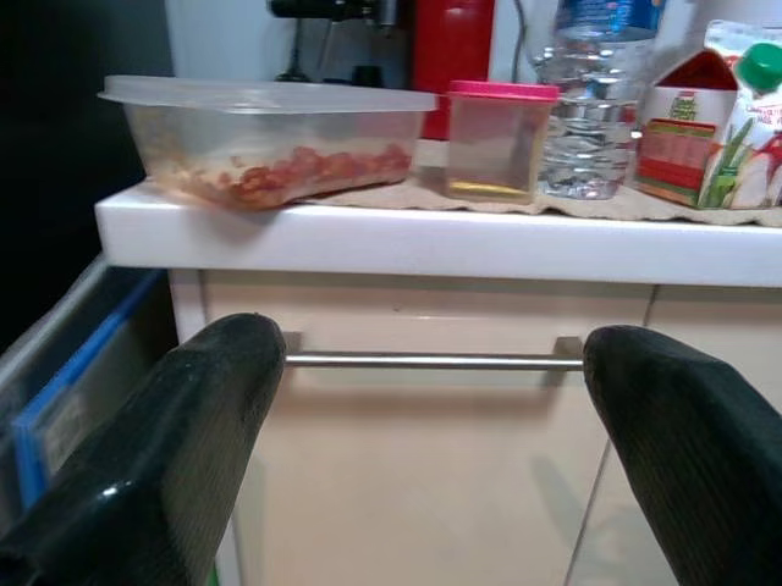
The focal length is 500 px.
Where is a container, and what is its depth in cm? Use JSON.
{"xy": [497, 119], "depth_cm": 29.7}
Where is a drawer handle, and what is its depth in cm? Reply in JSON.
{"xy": [566, 359], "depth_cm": 33.8}
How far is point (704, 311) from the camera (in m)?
0.345
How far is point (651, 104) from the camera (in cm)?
34.5
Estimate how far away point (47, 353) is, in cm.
27.1
